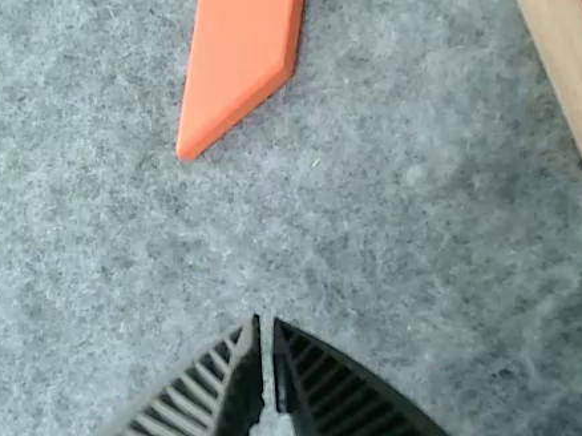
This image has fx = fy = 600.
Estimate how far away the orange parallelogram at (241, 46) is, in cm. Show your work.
True size ≈ 2.7 cm
Endpoints: (191, 39), (296, 55)
Size in pixels = √((296 - 191)² + (55 - 39)²) = 106 px
Distance from the camera = focal length · true size / size in pixels = 600 · 2.7 / 106 = 15.3 cm
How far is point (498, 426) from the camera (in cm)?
13.2
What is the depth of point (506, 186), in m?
0.132
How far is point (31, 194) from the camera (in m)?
0.167
